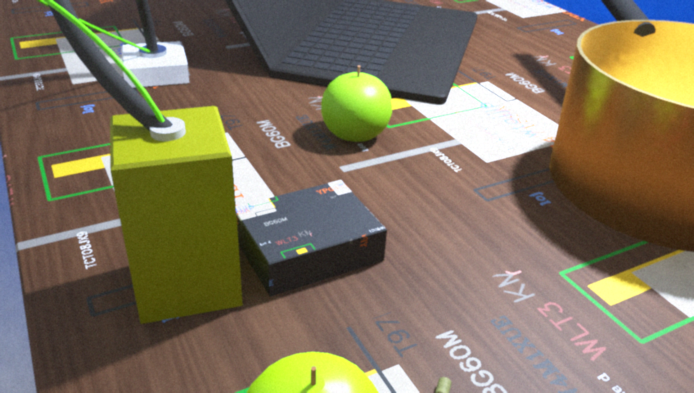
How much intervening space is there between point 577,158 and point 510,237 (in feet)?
0.30

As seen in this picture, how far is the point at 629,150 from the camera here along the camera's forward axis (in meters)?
0.47

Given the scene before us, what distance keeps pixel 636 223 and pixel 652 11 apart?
2750 millimetres

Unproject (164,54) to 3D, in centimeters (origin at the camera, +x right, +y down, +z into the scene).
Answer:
(-19.9, -15.6, 68.9)

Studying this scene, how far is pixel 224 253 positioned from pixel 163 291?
4.4cm

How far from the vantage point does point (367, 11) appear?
883mm

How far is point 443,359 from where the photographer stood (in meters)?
0.38

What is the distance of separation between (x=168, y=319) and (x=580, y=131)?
343 mm

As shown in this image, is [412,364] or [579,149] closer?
[412,364]

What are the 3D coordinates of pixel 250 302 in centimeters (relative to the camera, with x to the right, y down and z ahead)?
(-6.3, 7.0, 41.5)

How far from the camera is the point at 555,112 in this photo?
2.204ft

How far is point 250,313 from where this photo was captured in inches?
16.03

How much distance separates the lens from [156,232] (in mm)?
359

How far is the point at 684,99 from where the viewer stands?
0.61m

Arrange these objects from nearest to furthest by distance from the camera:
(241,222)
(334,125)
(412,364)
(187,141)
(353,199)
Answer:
(187,141)
(412,364)
(241,222)
(353,199)
(334,125)

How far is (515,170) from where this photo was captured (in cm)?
56.9

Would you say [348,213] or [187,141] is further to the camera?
[348,213]
